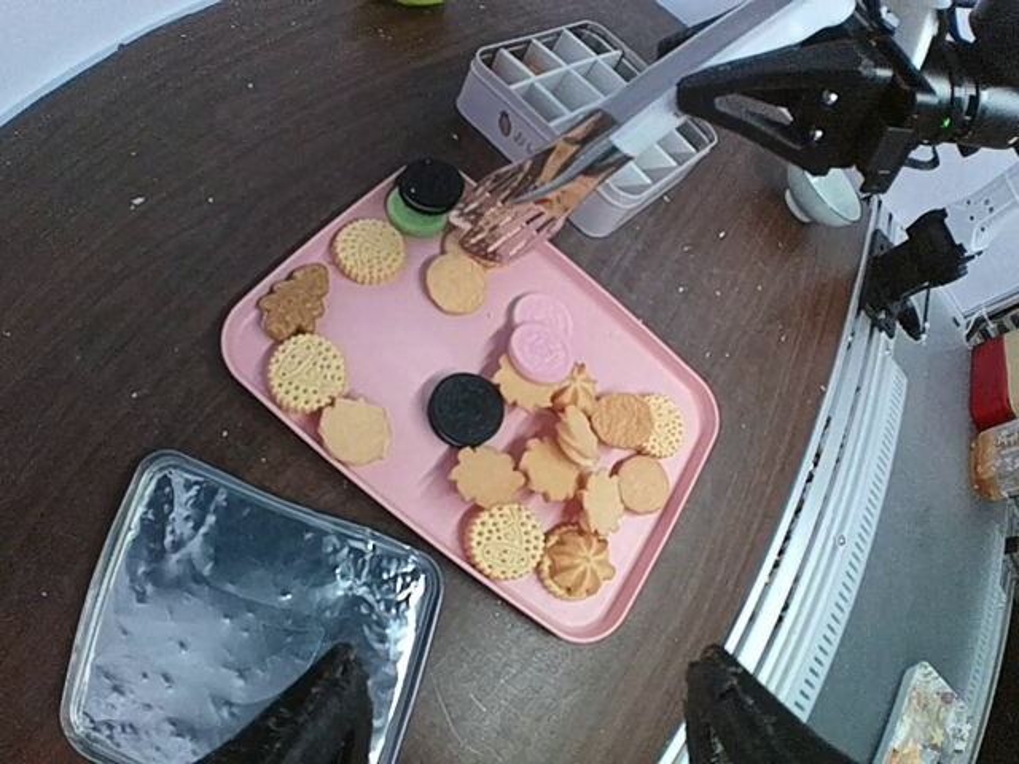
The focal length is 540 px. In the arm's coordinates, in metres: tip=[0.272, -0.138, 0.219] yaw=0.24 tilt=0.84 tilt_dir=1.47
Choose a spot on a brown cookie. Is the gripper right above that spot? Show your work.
Brown cookie: pixel (292, 309)
Spot straight below the gripper: (398, 615)
Offset right in the picture ≈ -0.080 m
Offset up in the picture ≈ 0.170 m
Picture right, in the arm's axes = (cos(yaw), sin(yaw)) = (cos(0.24), sin(0.24)) = (0.971, 0.238)
Picture up, in the arm's axes = (-sin(yaw), cos(yaw)) = (-0.238, 0.971)
Move = offset right × picture right + offset up × picture up = -0.080 × (0.971, 0.238) + 0.170 × (-0.238, 0.971) = (-0.118, 0.146) m
Goal = tip + move = (0.272, -0.138) + (-0.118, 0.146) = (0.154, 0.008) m
Distance to move = √((-0.118)² + 0.146²) = 0.188 m
Lined up (within 0.02 m)? 0.188 ≥ 0.02, so no
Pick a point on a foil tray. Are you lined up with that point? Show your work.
Foil tray: pixel (225, 588)
Spot straight below the gripper: (398, 615)
Offset right in the picture ≈ -0.098 m
Offset up in the picture ≈ 0.007 m
Picture right, in the arm's axes = (cos(yaw), sin(yaw)) = (cos(0.24), sin(0.24)) = (0.971, 0.238)
Picture up, in the arm's axes = (-sin(yaw), cos(yaw)) = (-0.238, 0.971)
Move = offset right × picture right + offset up × picture up = -0.098 × (0.971, 0.238) + 0.007 × (-0.238, 0.971) = (-0.097, -0.017) m
Goal = tip + move = (0.272, -0.138) + (-0.097, -0.017) = (0.175, -0.155) m
Distance to move = √((-0.097)² + (-0.017)²) = 0.098 m
Lined up (within 0.02 m)? 0.098 ≥ 0.02, so no
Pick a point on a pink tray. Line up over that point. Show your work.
Pink tray: pixel (402, 346)
Spot straight below the gripper: (398, 615)
Offset right in the picture ≈ -0.009 m
Offset up in the picture ≈ 0.162 m
Picture right, in the arm's axes = (cos(yaw), sin(yaw)) = (cos(0.24), sin(0.24)) = (0.971, 0.238)
Picture up, in the arm's axes = (-sin(yaw), cos(yaw)) = (-0.238, 0.971)
Move = offset right × picture right + offset up × picture up = -0.009 × (0.971, 0.238) + 0.162 × (-0.238, 0.971) = (-0.047, 0.155) m
Goal = tip + move = (0.272, -0.138) + (-0.047, 0.155) = (0.225, 0.017) m
Distance to move = √((-0.047)² + 0.155²) = 0.162 m
Lined up to begin with (within 0.02 m)? 0.162 ≥ 0.02, so no
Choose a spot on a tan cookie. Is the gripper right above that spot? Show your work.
Tan cookie: pixel (306, 365)
Spot straight below the gripper: (398, 615)
Offset right in the picture ≈ -0.065 m
Offset up in the picture ≈ 0.136 m
Picture right, in the arm's axes = (cos(yaw), sin(yaw)) = (cos(0.24), sin(0.24)) = (0.971, 0.238)
Picture up, in the arm's axes = (-sin(yaw), cos(yaw)) = (-0.238, 0.971)
Move = offset right × picture right + offset up × picture up = -0.065 × (0.971, 0.238) + 0.136 × (-0.238, 0.971) = (-0.095, 0.117) m
Goal = tip + move = (0.272, -0.138) + (-0.095, 0.117) = (0.177, -0.021) m
Distance to move = √((-0.095)² + 0.117²) = 0.151 m
Lined up (within 0.02 m)? 0.151 ≥ 0.02, so no
